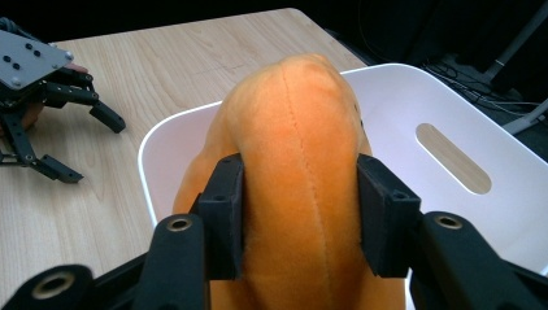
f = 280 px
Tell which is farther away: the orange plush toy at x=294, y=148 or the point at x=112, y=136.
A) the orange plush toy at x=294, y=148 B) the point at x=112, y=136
B) the point at x=112, y=136

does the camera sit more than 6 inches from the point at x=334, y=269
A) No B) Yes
A) No

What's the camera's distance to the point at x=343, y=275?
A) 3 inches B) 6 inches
A) 3 inches

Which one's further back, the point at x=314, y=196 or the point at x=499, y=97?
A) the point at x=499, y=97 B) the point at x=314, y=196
A) the point at x=499, y=97

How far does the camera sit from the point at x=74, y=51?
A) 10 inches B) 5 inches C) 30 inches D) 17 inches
D) 17 inches

